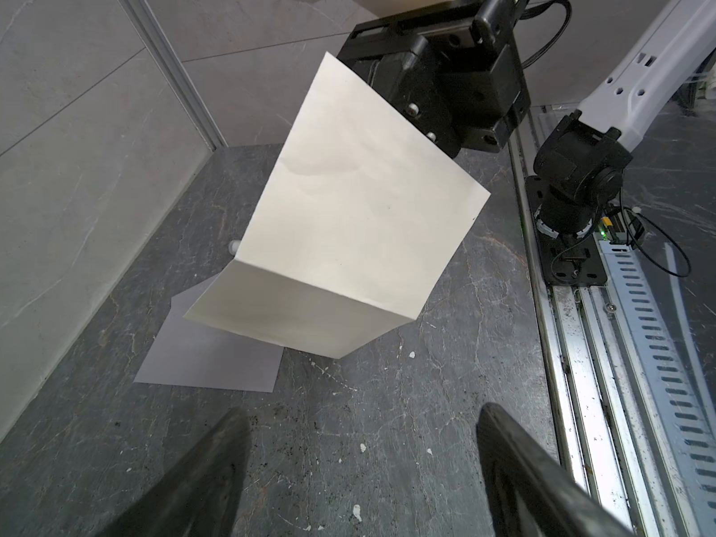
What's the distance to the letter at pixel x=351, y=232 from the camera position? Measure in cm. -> 15.6 cm
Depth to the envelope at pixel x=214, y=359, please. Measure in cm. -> 43.7 cm
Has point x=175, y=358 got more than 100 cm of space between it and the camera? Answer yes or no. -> No
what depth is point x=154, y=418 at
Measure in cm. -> 40.7 cm
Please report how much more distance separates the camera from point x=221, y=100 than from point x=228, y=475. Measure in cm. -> 65.5 cm
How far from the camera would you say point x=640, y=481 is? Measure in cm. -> 27.7 cm
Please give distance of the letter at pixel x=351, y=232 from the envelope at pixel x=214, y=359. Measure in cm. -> 37.2 cm
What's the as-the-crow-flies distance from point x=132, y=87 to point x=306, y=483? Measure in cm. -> 74.9 cm
